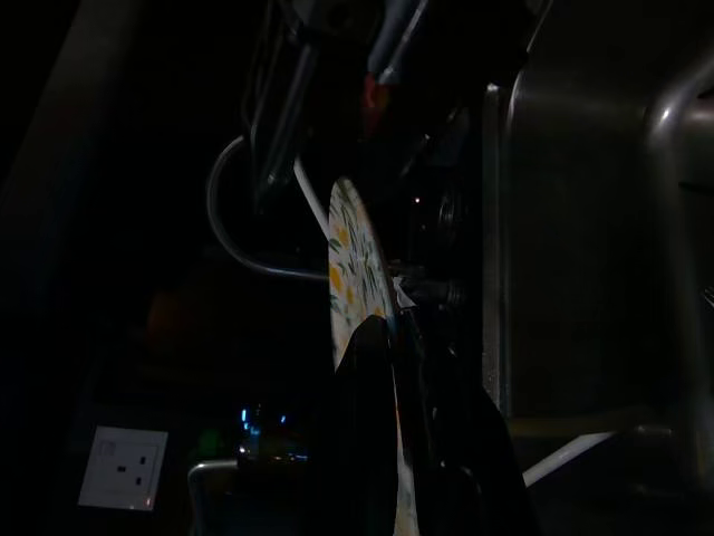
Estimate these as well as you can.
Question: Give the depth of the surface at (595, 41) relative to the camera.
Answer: 46.1 centimetres.

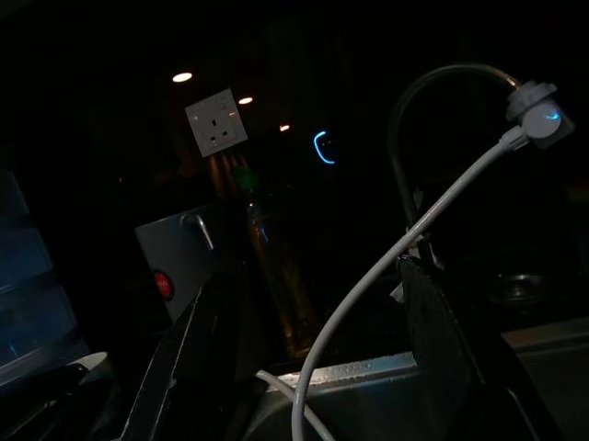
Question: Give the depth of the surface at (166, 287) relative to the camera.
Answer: 48.8 centimetres.

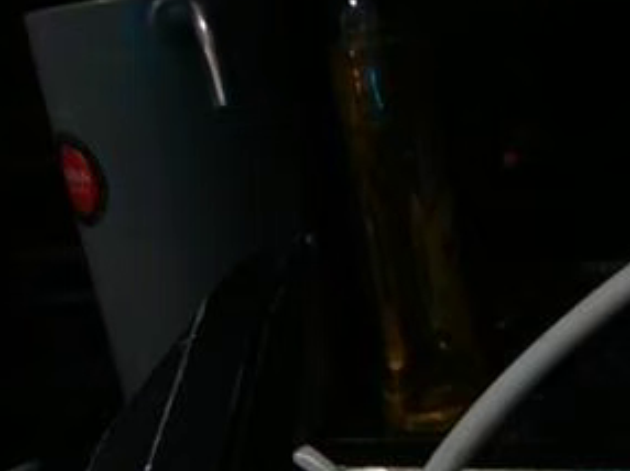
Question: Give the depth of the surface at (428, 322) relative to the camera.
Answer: 46.2 centimetres.

